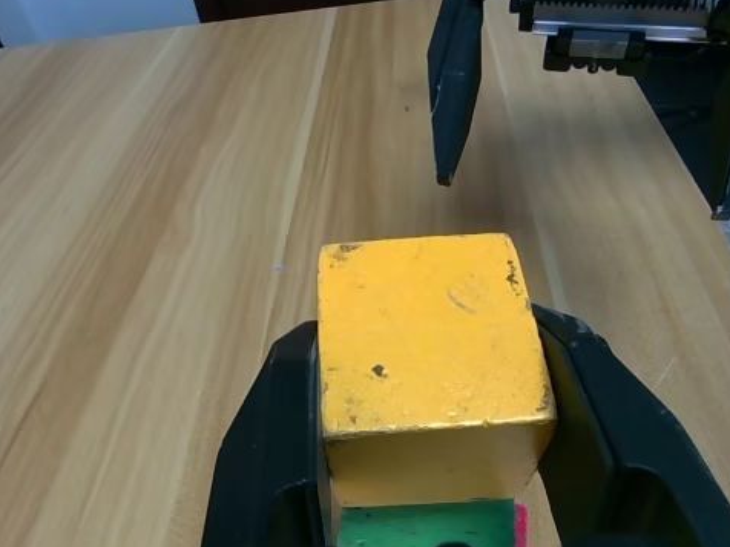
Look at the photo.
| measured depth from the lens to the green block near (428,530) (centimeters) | 12.7 |
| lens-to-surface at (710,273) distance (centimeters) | 28.3 |
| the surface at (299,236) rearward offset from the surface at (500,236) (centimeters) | 20.9 |
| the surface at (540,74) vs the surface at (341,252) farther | surface at (540,74) |
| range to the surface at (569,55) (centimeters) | 22.2 |
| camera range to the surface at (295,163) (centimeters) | 38.9 |
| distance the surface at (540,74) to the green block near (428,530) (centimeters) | 38.1 |
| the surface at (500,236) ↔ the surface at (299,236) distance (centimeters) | 21.9 |
